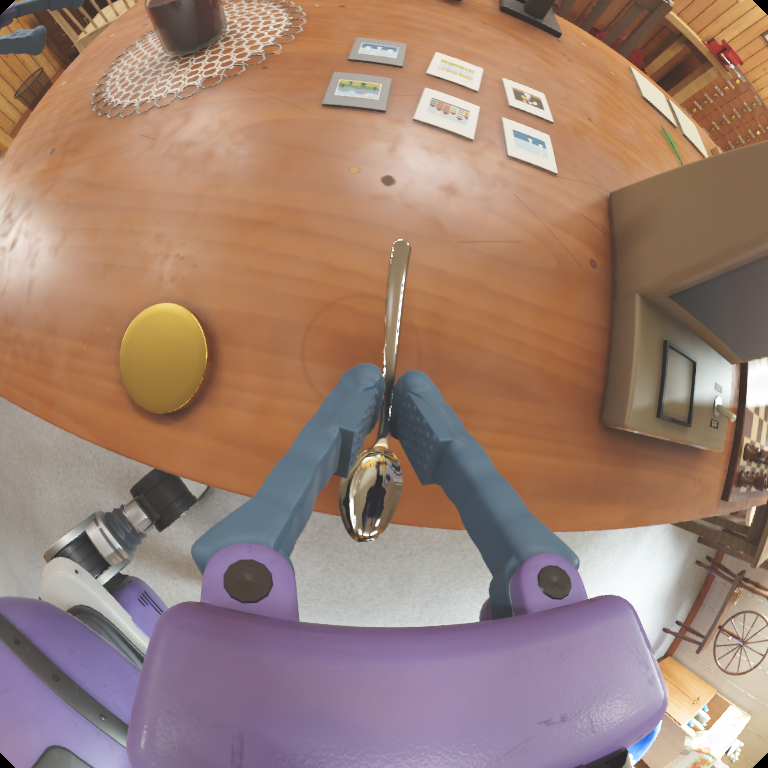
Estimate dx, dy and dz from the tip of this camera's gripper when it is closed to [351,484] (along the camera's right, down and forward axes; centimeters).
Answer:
(-1.5, 3.9, -0.1)

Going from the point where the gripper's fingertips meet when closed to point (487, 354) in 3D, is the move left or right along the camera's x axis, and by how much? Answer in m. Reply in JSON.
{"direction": "right", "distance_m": 0.065}

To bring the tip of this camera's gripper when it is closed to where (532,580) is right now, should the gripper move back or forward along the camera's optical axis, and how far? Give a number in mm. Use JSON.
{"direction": "back", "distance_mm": 80}

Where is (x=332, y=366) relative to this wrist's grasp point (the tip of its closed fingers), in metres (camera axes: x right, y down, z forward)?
(-0.030, -0.015, 0.046)

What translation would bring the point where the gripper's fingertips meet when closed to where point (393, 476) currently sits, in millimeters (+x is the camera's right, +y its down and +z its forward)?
(4, 36, 3)

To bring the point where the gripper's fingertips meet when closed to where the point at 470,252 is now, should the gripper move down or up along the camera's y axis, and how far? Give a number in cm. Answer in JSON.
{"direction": "up", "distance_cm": 9.1}

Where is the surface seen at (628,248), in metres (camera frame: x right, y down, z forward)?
(0.199, -0.110, 0.191)

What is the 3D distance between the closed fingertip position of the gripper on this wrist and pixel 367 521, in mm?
58

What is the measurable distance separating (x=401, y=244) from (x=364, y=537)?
0.135 m

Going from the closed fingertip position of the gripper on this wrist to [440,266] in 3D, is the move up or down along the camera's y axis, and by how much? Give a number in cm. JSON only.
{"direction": "up", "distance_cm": 7.9}

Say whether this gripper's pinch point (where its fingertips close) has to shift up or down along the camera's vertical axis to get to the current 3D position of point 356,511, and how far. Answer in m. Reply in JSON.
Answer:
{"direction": "down", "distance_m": 0.053}

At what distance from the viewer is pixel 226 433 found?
17.3cm

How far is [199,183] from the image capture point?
0.168 metres

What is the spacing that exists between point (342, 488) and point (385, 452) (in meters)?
0.024

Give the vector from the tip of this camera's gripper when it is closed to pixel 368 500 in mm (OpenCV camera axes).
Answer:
(-8, 48, 4)

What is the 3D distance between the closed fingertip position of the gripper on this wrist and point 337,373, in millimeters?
55

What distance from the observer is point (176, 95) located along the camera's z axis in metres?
0.158

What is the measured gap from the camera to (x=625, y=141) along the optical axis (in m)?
0.225

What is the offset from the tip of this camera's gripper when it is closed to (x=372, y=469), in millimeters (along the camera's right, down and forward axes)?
(-6, 33, 3)
